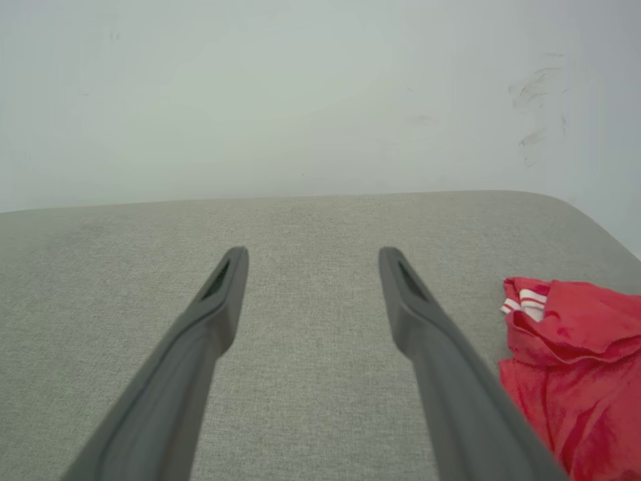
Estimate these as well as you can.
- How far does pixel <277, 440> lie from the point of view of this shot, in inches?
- 8.6 inches.
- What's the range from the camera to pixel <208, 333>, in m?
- 0.076 metres.
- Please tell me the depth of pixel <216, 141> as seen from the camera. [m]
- 0.661 metres.
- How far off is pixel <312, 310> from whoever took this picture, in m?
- 0.301 metres.
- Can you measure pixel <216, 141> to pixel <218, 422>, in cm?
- 56.5 centimetres.
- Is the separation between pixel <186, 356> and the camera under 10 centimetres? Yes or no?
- Yes.
